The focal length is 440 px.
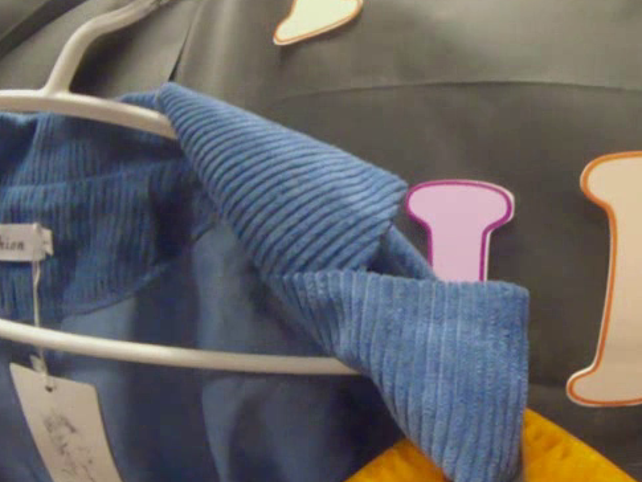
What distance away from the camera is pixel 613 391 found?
0.336 m

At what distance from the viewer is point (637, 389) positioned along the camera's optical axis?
0.322 m

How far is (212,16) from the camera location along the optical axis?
0.766 metres

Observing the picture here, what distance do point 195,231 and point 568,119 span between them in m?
0.398

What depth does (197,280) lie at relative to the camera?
15.7cm

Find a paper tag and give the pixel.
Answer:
[73,442]

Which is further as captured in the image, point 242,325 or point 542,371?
point 542,371

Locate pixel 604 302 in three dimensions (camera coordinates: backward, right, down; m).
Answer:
(-0.345, 0.275, 0.074)

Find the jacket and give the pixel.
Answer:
(372,278)

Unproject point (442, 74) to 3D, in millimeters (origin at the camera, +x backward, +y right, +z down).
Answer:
(-468, 136, -233)

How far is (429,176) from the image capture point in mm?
467

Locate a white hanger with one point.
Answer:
(27,105)

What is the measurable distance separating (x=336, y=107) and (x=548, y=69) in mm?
282

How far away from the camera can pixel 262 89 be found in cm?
64.6

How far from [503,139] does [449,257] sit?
16.1 cm

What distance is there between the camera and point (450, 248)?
44.9 cm

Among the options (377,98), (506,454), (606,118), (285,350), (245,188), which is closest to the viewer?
(506,454)

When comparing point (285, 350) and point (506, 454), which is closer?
point (506, 454)

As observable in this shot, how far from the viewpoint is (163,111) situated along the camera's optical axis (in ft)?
0.471

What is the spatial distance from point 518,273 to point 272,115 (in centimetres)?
44.0
